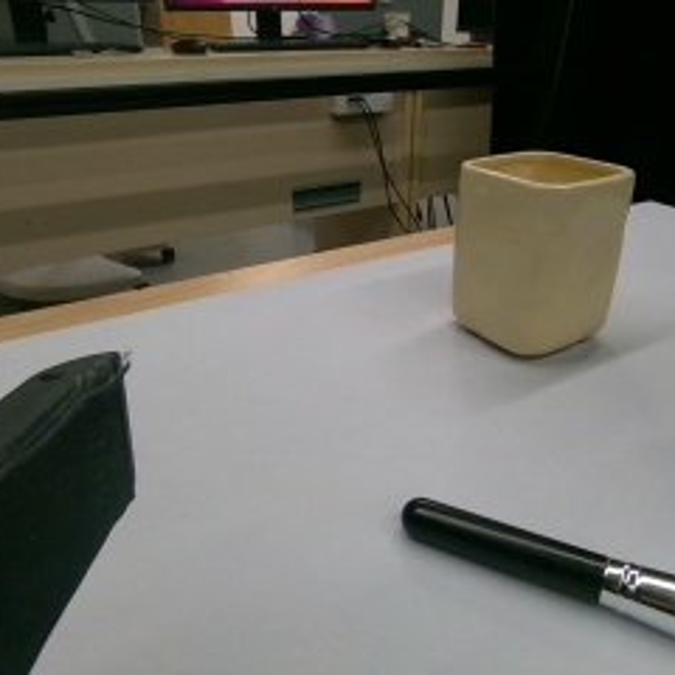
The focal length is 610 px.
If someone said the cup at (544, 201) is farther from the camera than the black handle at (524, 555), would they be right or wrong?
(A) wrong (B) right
B
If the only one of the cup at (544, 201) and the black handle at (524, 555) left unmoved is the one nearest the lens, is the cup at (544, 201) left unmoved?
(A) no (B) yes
A
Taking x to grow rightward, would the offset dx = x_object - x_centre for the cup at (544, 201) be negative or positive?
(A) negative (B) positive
B
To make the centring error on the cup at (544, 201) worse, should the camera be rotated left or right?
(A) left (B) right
A
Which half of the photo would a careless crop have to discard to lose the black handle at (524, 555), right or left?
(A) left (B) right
B
